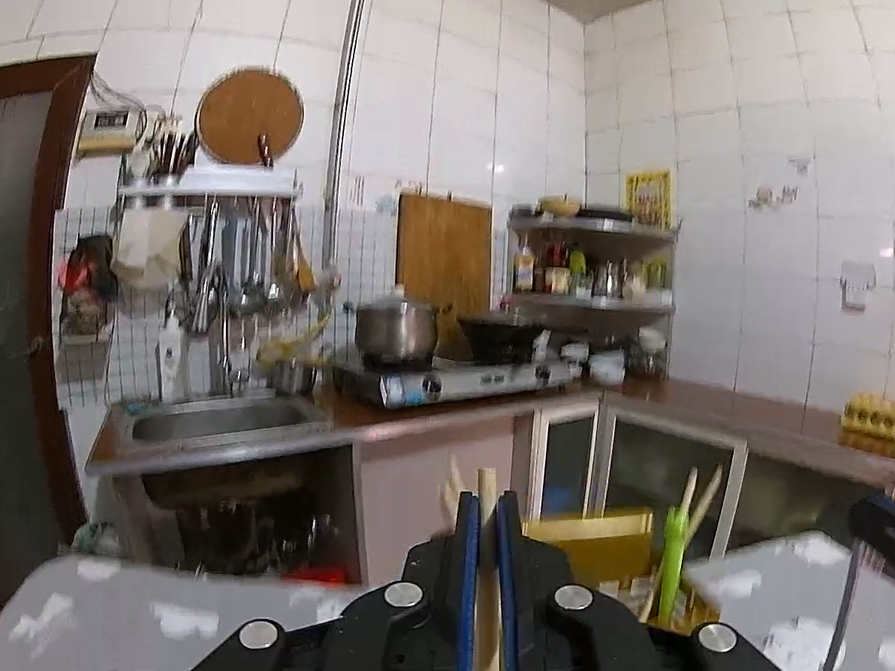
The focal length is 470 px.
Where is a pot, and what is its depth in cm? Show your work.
Location: (397, 327)
Opposite edges: (354, 333), (436, 333)
Size in the image = 436 - 354 = 82 px
Real size: about 23.7 cm
Depth = focal length * real size / size in the image = 470 * 23.7 / 82 = 135.8 cm
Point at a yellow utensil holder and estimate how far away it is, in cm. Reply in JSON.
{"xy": [600, 538], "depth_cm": 30.6}
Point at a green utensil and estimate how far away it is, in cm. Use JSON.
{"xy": [673, 561], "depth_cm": 30.0}
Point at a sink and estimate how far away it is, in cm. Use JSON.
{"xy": [217, 421], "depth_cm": 101.4}
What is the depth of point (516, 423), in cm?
142.8
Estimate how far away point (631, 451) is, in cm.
154.9
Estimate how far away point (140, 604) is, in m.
0.340
